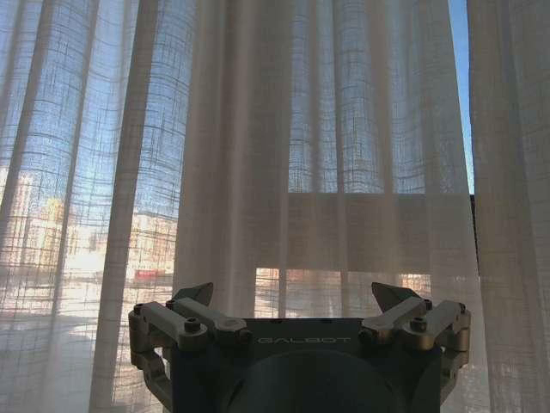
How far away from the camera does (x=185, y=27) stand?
81.68 inches

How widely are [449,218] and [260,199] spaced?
39.48 inches

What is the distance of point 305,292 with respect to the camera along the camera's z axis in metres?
1.799

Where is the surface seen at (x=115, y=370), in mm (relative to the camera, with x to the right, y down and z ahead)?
(-794, 787, 1659)

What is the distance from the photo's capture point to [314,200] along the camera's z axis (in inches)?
73.29

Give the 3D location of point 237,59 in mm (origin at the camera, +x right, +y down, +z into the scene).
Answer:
(-237, -924, 2066)

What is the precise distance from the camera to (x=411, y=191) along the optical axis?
1.848 meters

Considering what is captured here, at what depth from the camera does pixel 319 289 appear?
1.795 meters

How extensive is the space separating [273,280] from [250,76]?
1.210 meters

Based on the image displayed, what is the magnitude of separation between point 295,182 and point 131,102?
1.071 meters

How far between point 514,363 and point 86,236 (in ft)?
7.423

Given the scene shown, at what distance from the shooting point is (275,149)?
1.926 m

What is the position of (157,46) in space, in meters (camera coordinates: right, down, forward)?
(-0.722, -0.998, 2.046)

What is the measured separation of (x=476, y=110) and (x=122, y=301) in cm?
213.1

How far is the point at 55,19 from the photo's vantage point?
207.1 centimetres

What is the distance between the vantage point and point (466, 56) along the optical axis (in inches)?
75.03

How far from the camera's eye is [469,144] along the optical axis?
181.7 centimetres

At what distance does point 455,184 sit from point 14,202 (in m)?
2.369
